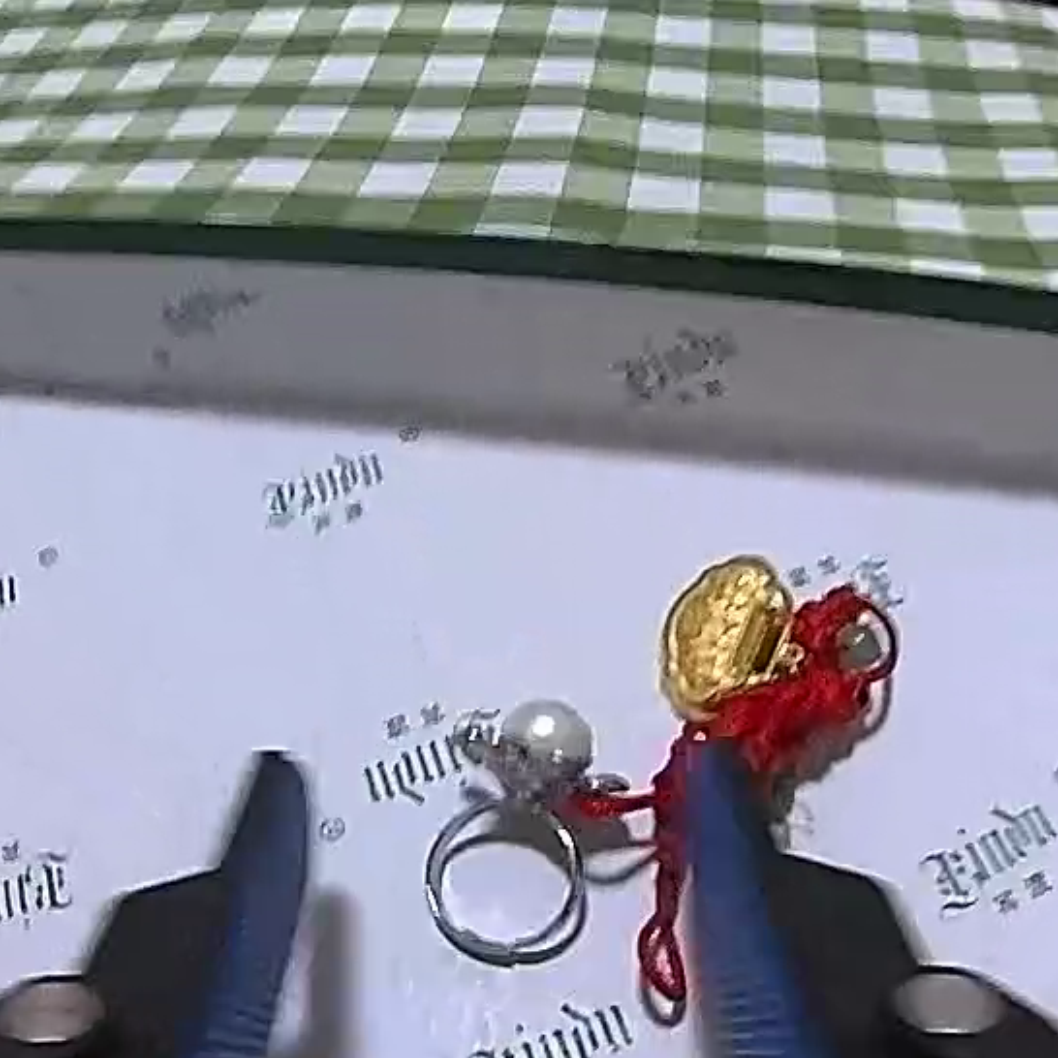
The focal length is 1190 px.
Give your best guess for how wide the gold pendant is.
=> 0.8 in.
